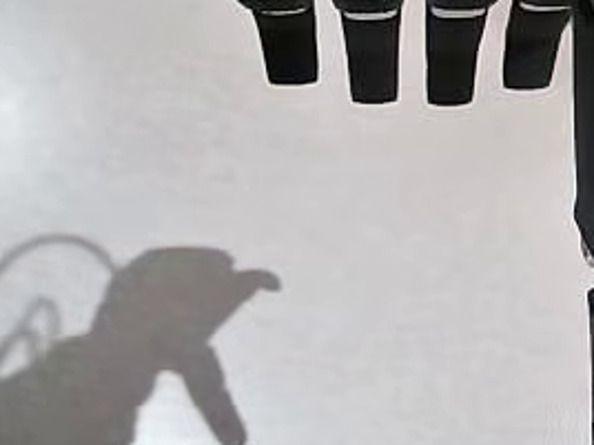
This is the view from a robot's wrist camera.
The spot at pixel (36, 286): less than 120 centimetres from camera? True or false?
True
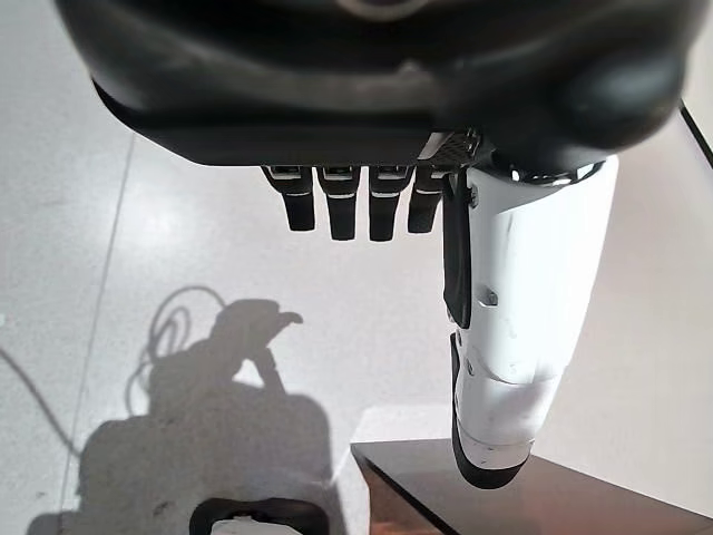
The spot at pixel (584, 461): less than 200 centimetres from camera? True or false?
True
